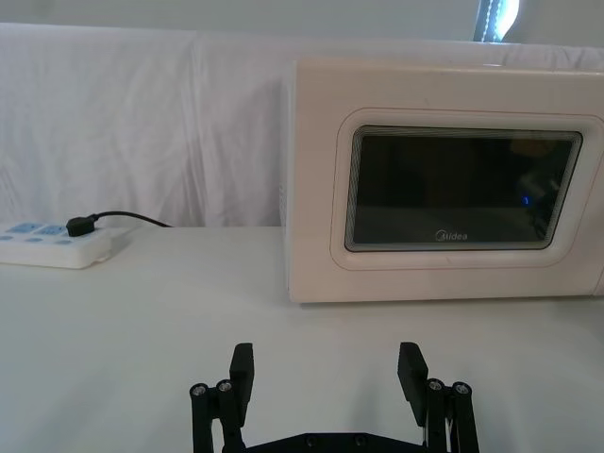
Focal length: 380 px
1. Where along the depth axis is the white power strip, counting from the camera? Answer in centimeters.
46.7 cm, roughly.
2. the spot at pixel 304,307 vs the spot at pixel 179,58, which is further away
The spot at pixel 179,58 sits farther back.
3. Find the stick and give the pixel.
I can't answer that: there isn't a stick in the photo.
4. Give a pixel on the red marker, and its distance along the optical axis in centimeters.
I can't spot any red marker.
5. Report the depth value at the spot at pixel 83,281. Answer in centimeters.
Approximately 44.5 cm.
